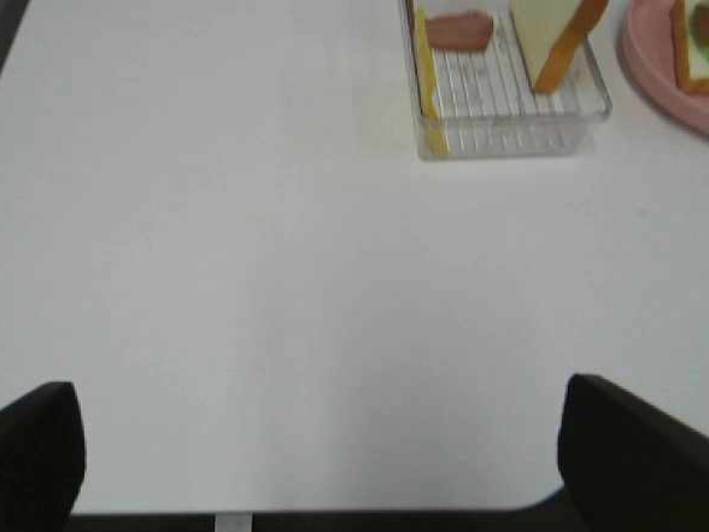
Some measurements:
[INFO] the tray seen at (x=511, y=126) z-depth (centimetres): 42.1
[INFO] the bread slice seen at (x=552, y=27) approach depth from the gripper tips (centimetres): 38.1
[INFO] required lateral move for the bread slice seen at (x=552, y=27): right
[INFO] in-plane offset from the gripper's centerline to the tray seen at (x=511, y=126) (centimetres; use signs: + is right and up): [+13.9, +1.3]
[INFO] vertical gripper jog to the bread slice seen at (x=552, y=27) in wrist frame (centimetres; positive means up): +7.8
